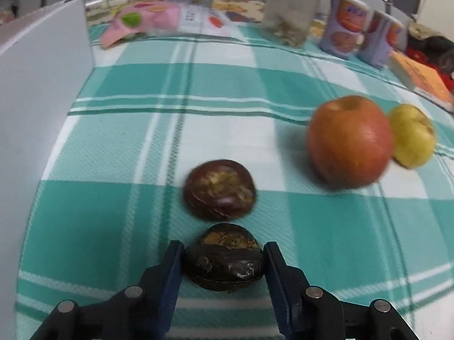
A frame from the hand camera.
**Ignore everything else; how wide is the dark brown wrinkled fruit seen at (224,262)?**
3.8 centimeters.

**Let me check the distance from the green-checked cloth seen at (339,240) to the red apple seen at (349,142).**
6.4 centimeters.

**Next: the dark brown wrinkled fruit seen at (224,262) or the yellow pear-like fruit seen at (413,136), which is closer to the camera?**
The dark brown wrinkled fruit.

